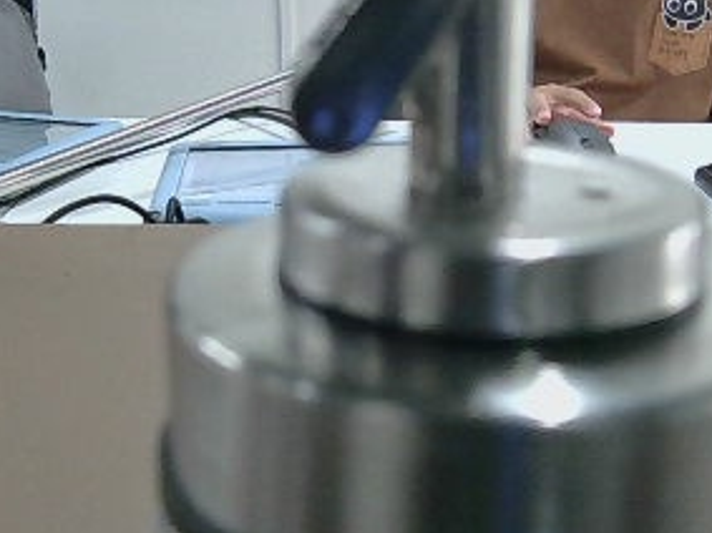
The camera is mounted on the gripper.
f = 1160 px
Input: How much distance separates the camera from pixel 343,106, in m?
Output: Close to 0.209 metres.
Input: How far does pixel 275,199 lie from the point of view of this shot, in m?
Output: Approximately 0.948 metres.
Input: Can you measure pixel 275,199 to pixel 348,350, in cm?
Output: I'd say 72.5 centimetres.
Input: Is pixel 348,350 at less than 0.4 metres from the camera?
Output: yes
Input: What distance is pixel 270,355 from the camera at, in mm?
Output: About 231 millimetres from the camera.
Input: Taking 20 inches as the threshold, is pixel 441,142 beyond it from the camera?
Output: no
